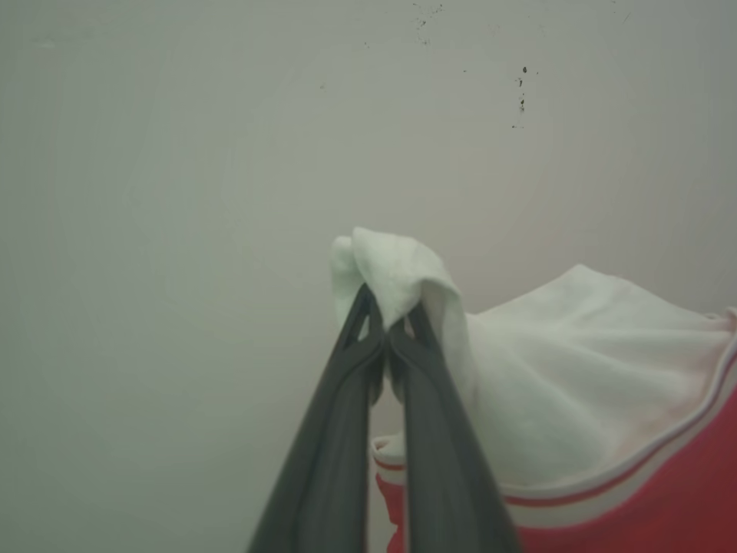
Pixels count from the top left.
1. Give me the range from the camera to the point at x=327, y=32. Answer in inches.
Depth: 13.2 inches.
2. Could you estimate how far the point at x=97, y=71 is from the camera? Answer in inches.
I'd estimate 14.0 inches.
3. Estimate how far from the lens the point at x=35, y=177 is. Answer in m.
About 0.375 meters from the camera.
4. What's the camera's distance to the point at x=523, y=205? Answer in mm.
341 millimeters, roughly.
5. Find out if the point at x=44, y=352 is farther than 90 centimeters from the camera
no
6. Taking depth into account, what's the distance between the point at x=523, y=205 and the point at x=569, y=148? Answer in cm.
The distance is about 6.7 centimeters.
